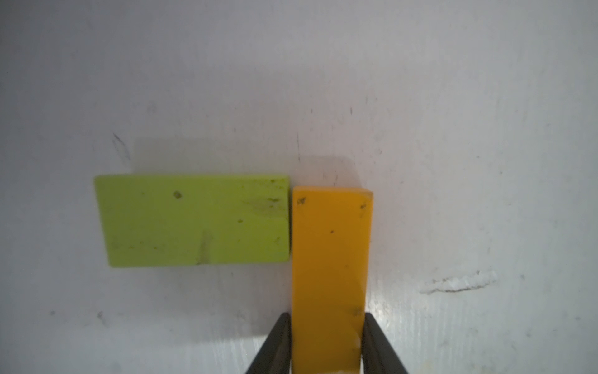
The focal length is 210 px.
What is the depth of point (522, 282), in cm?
10.2
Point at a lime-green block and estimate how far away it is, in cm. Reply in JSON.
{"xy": [173, 220], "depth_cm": 6.9}
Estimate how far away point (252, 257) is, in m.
0.073
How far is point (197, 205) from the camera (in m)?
0.069
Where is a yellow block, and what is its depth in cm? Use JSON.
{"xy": [331, 248], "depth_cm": 7.5}
